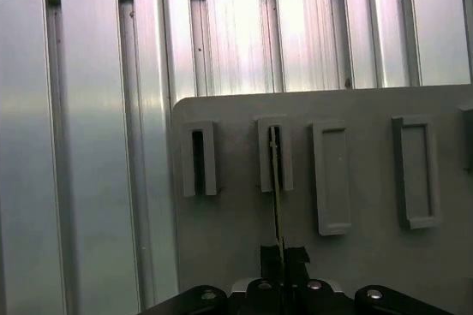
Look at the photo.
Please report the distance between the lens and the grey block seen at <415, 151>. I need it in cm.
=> About 17.7 cm.
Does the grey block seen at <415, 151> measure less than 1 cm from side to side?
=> No.
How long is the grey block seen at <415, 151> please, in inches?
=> About 2.3 in.
